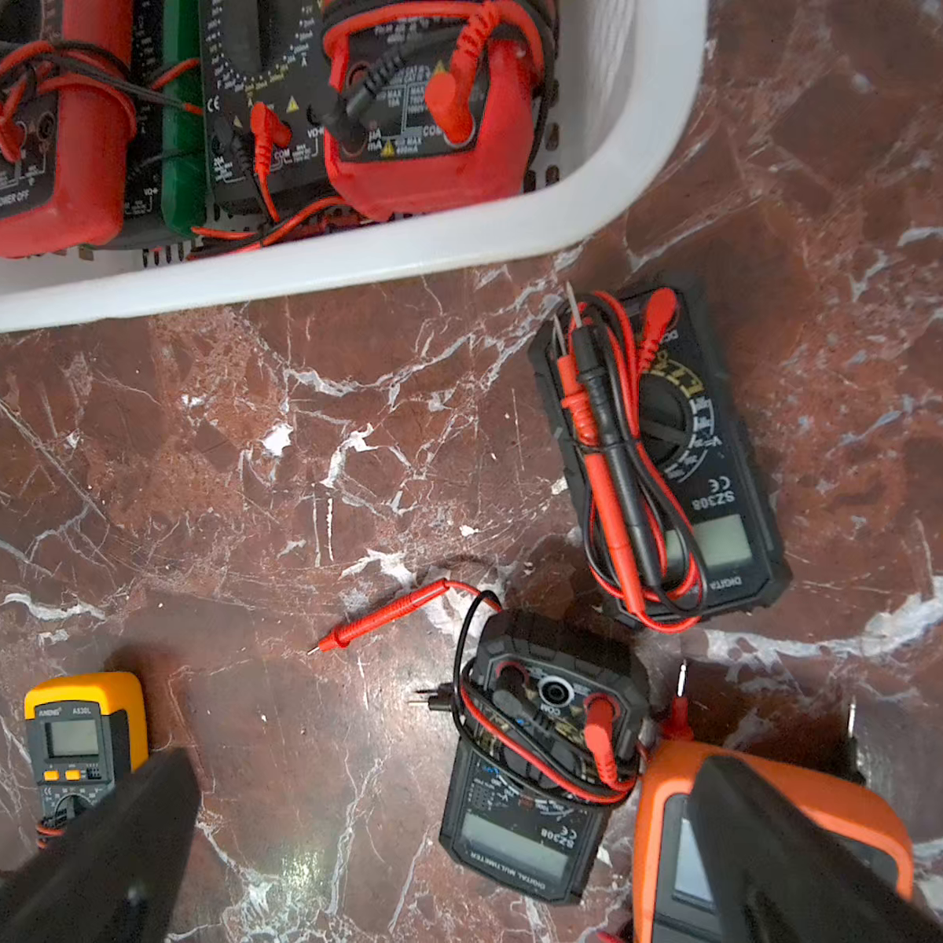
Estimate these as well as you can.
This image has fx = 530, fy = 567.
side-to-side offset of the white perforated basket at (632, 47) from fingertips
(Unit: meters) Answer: 0.043 meters to the right.
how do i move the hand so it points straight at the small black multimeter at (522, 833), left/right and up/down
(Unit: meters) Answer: 0.034 meters to the right, then 0.139 meters down.
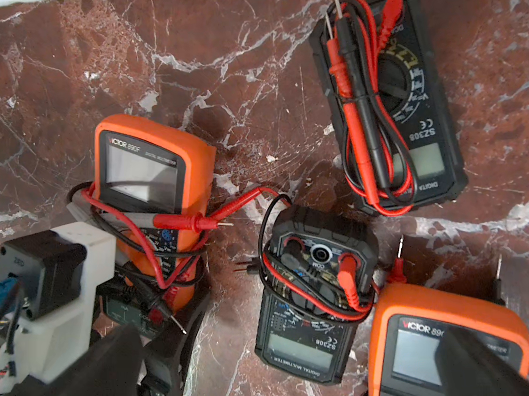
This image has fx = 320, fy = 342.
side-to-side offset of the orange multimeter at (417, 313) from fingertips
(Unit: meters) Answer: 0.074 meters to the right.
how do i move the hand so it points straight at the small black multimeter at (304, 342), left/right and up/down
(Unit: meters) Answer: 0.011 meters to the right, then 0.114 meters down.
